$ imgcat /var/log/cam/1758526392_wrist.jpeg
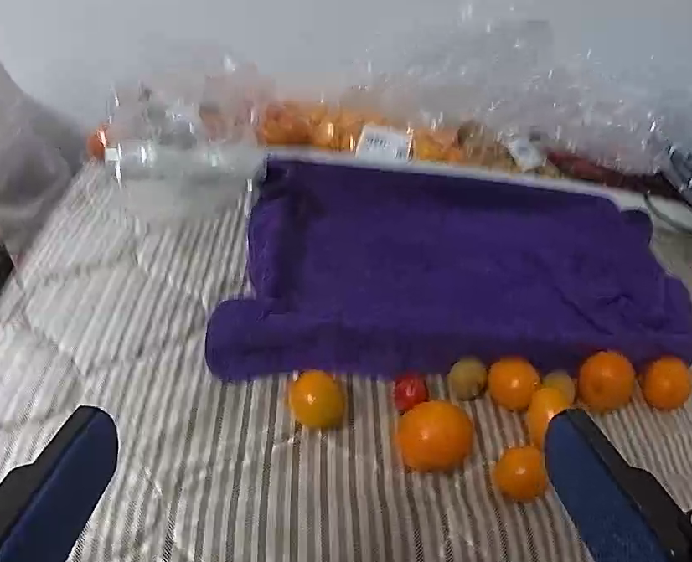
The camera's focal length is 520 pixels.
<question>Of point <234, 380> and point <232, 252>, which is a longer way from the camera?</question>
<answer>Point <232, 252></answer>
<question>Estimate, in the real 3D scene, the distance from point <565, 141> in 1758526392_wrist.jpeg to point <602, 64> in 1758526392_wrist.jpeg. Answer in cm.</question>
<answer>13.0cm</answer>
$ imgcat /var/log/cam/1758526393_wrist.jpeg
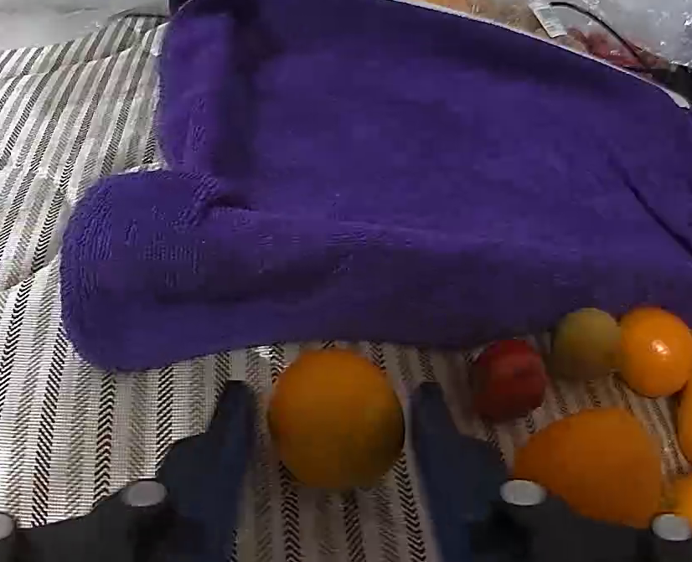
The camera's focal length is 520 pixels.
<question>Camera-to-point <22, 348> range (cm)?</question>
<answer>12.6cm</answer>
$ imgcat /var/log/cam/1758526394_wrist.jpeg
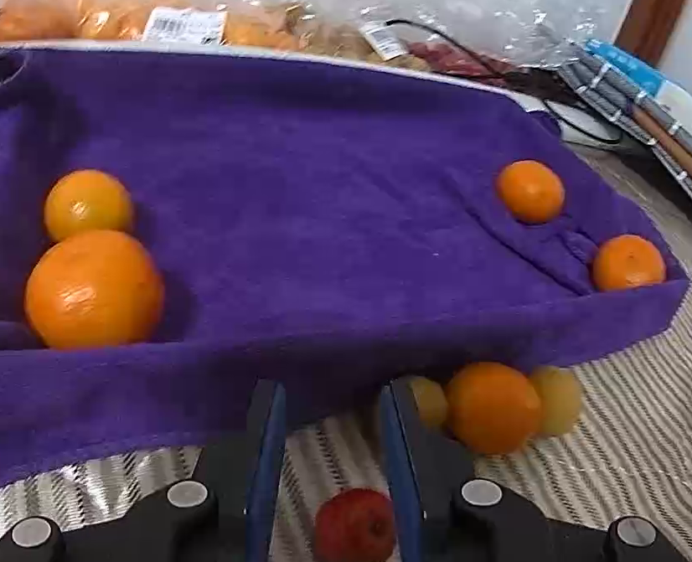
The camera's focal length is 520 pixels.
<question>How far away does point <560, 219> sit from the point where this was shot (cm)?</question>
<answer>29.5cm</answer>
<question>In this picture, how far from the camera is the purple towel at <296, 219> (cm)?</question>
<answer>23.3cm</answer>
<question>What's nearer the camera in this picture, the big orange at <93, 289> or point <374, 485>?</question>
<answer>The big orange at <93, 289></answer>
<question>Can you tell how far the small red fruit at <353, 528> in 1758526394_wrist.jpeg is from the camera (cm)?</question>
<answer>12.4cm</answer>
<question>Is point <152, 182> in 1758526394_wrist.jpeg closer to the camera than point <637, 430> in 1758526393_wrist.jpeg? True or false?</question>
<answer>False</answer>
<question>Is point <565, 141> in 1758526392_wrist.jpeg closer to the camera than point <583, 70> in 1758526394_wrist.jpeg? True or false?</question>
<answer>False</answer>
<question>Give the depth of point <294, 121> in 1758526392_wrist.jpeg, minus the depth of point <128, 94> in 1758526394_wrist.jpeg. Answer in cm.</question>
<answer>29.9cm</answer>
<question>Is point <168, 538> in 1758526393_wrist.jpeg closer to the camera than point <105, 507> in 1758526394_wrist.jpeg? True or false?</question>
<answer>True</answer>
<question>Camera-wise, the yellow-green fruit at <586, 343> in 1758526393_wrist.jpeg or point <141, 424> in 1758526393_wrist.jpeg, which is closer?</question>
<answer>Point <141, 424> in 1758526393_wrist.jpeg</answer>
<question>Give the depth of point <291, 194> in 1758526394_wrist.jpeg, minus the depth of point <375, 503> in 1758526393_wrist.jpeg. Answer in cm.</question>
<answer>12.0cm</answer>
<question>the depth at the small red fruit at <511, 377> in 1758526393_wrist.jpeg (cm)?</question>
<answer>14.2cm</answer>
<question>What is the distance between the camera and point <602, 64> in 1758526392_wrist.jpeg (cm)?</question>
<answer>53.5cm</answer>
